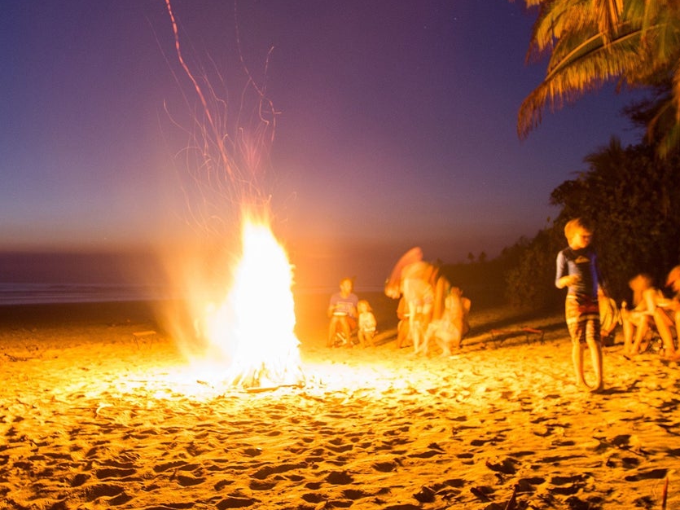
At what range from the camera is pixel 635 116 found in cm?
1888

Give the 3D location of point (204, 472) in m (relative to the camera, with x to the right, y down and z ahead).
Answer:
(-1.01, 1.53, 4.78)

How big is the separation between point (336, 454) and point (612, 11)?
23.1 ft

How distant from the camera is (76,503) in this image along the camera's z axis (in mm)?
4091

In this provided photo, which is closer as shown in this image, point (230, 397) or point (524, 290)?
point (230, 397)

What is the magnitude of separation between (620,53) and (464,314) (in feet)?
21.3

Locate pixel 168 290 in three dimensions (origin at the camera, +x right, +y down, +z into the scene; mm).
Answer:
(-11468, 2194, 42200)

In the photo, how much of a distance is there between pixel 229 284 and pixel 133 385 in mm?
2385

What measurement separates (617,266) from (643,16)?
19.7ft

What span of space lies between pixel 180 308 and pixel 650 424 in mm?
20660

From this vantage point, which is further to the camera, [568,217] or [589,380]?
[568,217]

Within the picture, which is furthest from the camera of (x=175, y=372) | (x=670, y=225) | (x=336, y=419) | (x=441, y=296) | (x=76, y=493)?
(x=670, y=225)

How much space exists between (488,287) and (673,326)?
46.6 feet

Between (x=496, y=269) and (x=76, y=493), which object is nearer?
(x=76, y=493)

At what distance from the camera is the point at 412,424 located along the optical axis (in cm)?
619

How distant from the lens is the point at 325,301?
23.5 m

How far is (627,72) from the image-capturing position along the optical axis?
46.6 ft

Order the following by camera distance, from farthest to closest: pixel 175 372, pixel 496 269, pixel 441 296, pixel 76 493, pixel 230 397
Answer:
pixel 496 269 → pixel 441 296 → pixel 175 372 → pixel 230 397 → pixel 76 493

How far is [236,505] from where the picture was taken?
13.4 feet

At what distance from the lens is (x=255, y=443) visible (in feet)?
18.4

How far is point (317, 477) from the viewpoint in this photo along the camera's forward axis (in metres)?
4.66

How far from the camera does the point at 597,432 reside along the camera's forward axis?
560 centimetres

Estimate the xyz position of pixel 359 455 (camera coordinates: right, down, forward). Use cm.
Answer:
(10, 149, 520)
